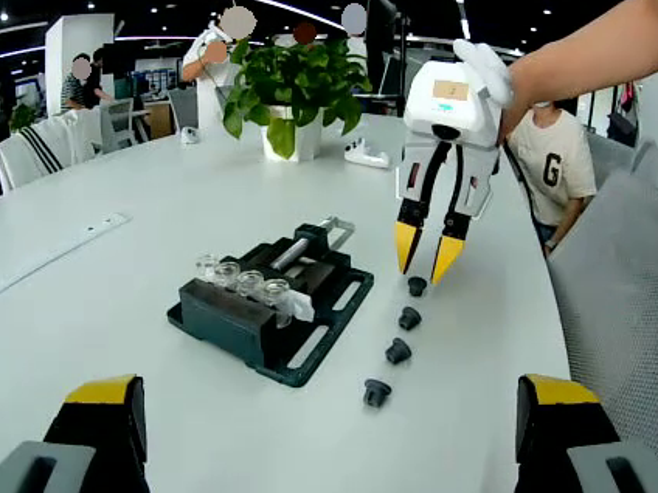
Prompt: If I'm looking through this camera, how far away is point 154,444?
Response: That's 0.155 meters.

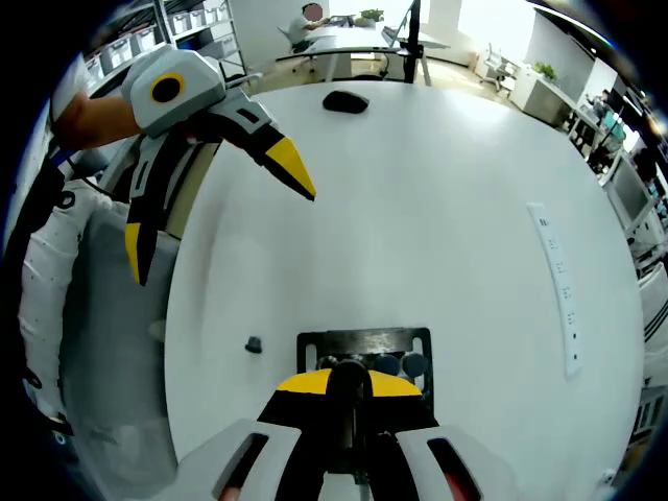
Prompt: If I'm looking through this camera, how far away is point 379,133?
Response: That's 0.343 meters.

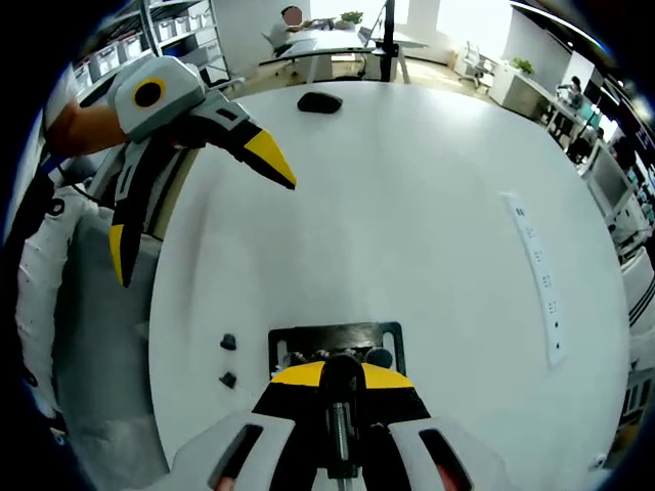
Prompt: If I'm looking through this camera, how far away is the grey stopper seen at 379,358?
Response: That's 0.148 meters.

